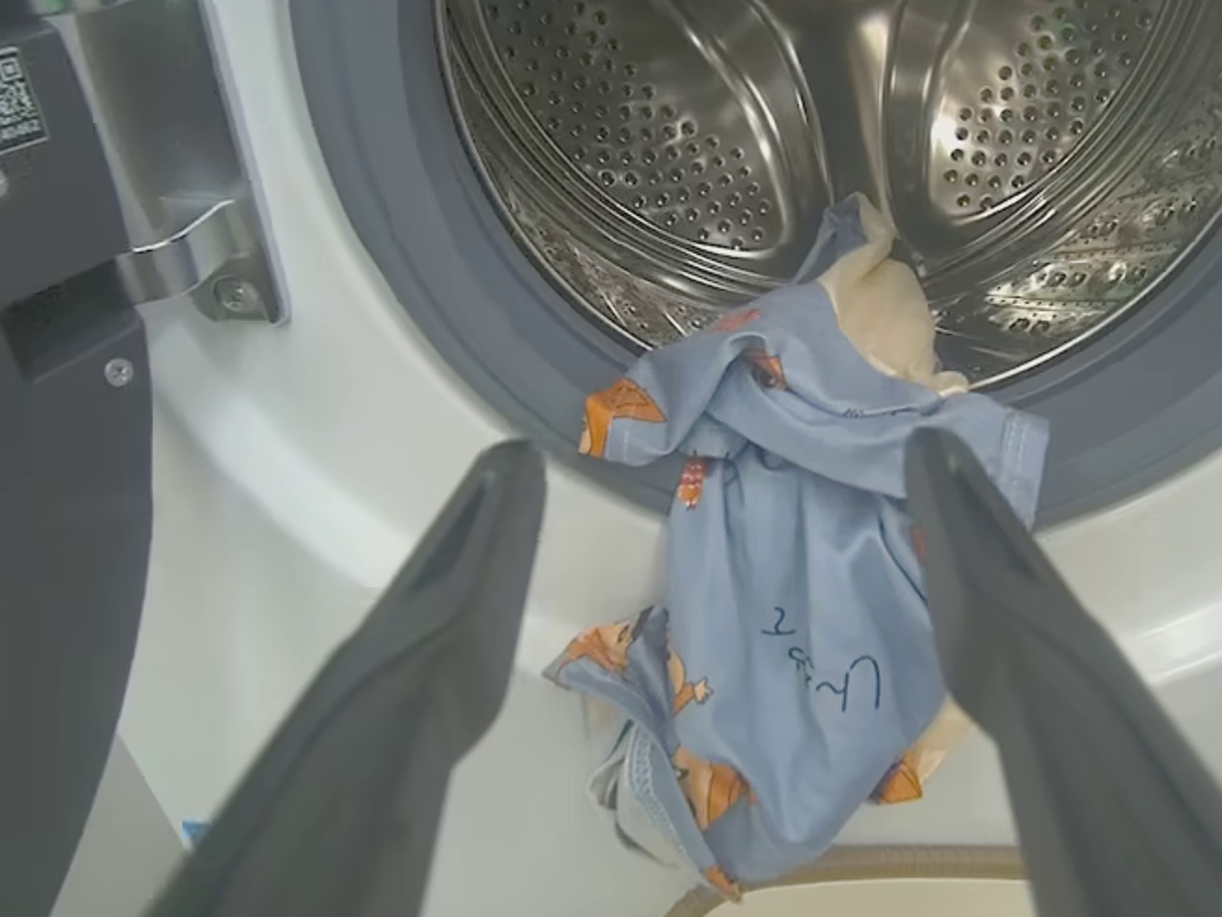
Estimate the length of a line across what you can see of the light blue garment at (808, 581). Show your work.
Actual size ≈ 15.3 cm
Edge pixels: (630, 372), (928, 723)
Apparent size = √((928 - 630)² + (723 - 372)²) = 460 px
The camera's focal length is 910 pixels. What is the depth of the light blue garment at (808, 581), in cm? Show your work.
Depth = focal length · actual size / apparent size = 910 · 15.3 / 460 = 30.3 cm
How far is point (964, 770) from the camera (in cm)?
37.8
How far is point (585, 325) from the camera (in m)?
0.37
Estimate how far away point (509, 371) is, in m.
0.30
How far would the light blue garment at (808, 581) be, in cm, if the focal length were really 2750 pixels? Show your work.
Depth = focal length · actual size / apparent size = 2750 · 15.3 / 460 = 91.5 cm
